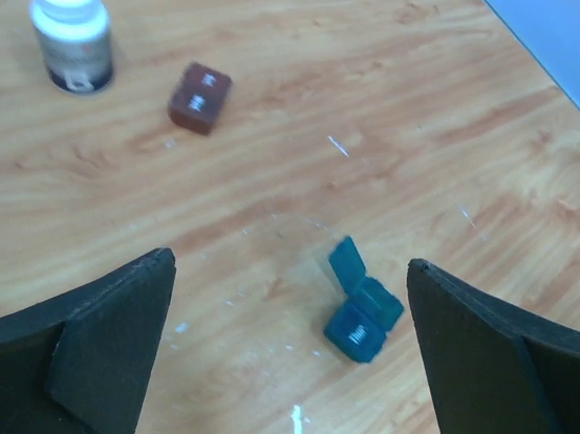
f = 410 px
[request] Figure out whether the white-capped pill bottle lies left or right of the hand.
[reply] Left.
